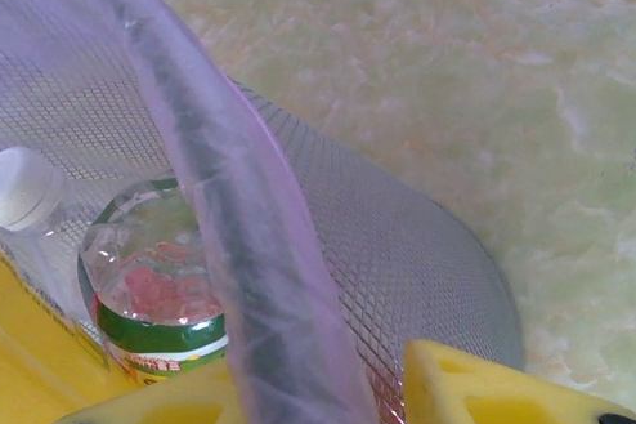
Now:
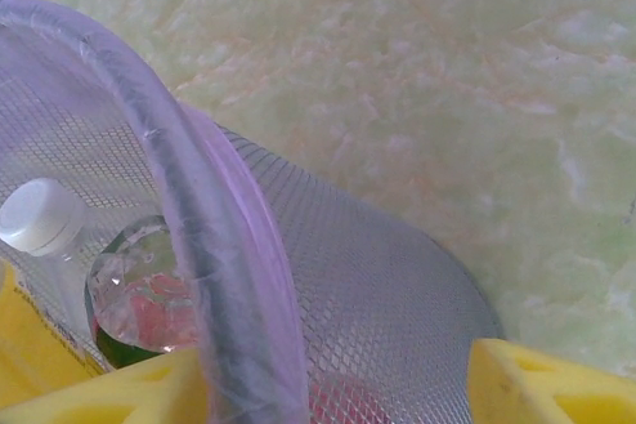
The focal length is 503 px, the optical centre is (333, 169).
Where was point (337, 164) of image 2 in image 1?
[328, 131]
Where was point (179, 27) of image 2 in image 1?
hidden
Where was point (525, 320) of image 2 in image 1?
[533, 276]
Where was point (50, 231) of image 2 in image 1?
[28, 202]
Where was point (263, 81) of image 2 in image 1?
[245, 52]
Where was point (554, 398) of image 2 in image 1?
on the gripper
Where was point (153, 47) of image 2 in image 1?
hidden
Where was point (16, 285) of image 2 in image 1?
out of view
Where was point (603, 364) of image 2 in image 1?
[615, 314]
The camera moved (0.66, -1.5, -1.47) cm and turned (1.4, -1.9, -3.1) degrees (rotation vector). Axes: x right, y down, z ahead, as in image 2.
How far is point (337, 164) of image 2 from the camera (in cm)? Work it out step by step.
In image 1: (328, 131)
Lens distortion: small
Without the rotation = (328, 131) rotated by (-1.4, 1.9, 3.1) degrees = (346, 144)
Disparity in y = 144 - 164 = -20 px
Pixels from centre = 144 - 169 = -25 px
Depth = (focal length × move down - pixels from centre × move ahead) / disparity = (503 × (-1.5) - (-25) × (-1.47)) / (-20) = (-754.5 - 36.75) / (-20) = -791.25 / (-20) = 39.6 cm
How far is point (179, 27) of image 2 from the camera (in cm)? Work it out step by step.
In image 1: hidden, so can't triangulate
Estimated depth ≈ 53.7 cm
